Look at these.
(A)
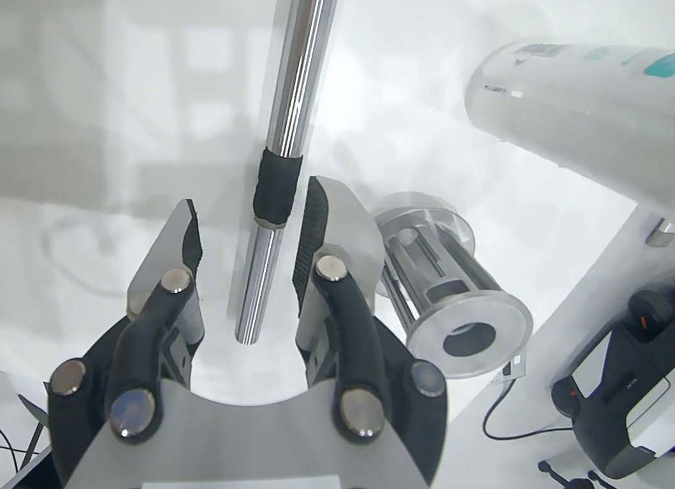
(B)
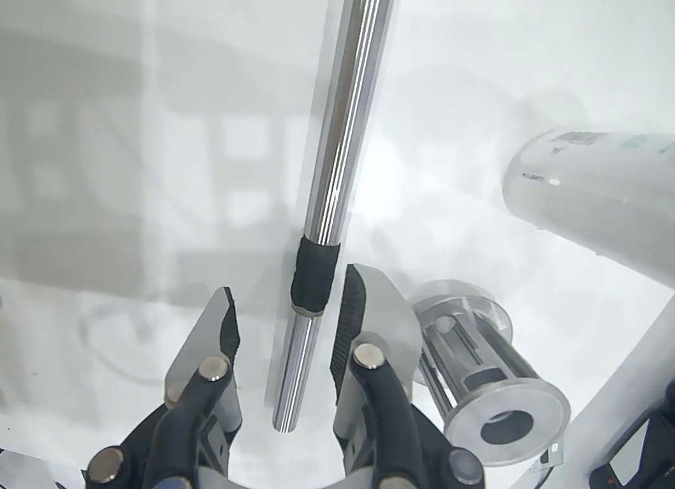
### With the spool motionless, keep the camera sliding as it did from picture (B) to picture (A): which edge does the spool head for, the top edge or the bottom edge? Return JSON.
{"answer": "the top edge"}

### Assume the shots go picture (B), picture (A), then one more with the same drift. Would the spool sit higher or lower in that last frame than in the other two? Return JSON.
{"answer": "higher"}

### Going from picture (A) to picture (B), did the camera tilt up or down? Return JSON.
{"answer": "up"}

